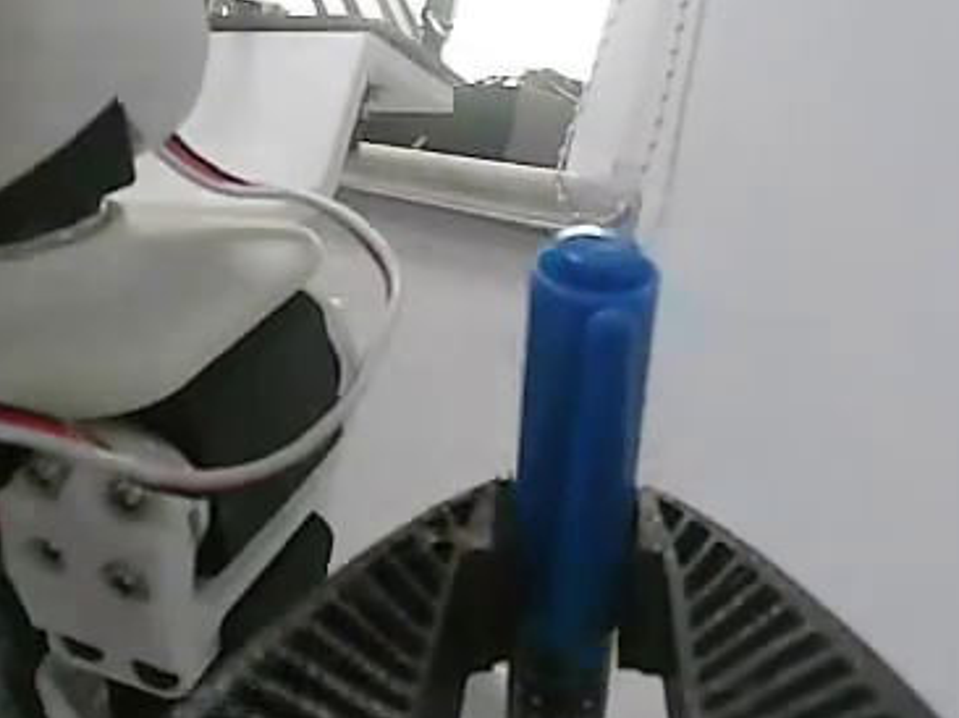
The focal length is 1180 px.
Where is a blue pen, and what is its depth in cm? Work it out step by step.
Pixel: (596, 276)
Opposite edges: (517, 560), (626, 570)
Size in the image = sqrt((626 - 517)^2 + (570 - 560)^2) = 109 px
True size ≈ 1.1 cm
Depth = focal length * true size / size in the image = 1180 * 1.1 / 109 = 11.9 cm
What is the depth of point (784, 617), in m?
0.10
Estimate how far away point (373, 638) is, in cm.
9.9
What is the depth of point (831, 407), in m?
0.52
